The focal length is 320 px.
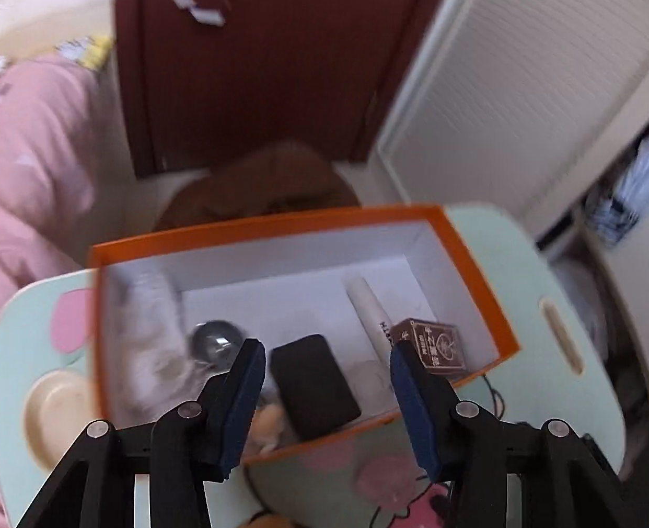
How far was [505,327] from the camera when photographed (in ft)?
0.603

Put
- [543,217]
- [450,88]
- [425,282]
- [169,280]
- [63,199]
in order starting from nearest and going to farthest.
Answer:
[169,280] → [425,282] → [63,199] → [543,217] → [450,88]

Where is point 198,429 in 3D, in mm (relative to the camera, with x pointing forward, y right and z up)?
(68, -31, -41)

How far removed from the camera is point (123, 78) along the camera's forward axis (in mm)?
578

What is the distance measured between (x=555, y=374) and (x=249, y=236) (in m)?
0.308

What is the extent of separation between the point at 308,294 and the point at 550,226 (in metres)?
0.571

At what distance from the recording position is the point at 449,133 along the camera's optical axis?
762 millimetres

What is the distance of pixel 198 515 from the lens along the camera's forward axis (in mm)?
43

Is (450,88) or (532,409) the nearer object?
(532,409)

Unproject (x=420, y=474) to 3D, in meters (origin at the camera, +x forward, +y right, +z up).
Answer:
(0.177, 0.065, -0.142)

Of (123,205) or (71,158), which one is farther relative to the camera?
(123,205)

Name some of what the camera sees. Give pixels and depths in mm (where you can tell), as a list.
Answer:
- brown card pack [428,343]: 202 mm
- cream round dish [53,412]
- white tube [368,311]: 235 mm
- dark ball [218,339]: 181 mm
- black block [313,389]: 171 mm
- box [478,277]: 207 mm

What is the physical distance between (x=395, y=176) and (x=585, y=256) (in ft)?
2.092

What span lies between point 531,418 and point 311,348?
0.687 ft

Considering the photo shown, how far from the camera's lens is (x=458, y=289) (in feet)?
0.740

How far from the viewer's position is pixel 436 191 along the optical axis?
33.51 inches

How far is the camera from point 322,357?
0.184m

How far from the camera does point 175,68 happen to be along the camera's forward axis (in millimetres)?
627
